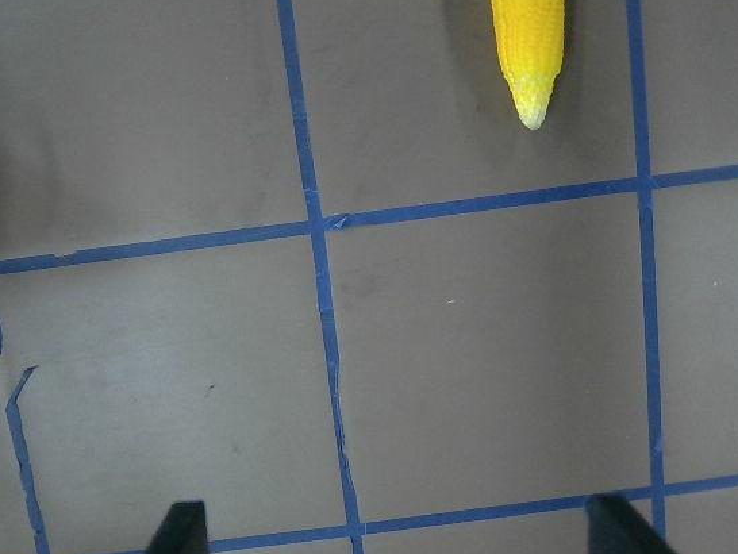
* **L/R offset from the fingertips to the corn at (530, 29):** 9.9 cm right.
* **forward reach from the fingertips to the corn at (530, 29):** 25.1 cm.
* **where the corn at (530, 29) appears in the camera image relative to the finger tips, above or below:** Above.
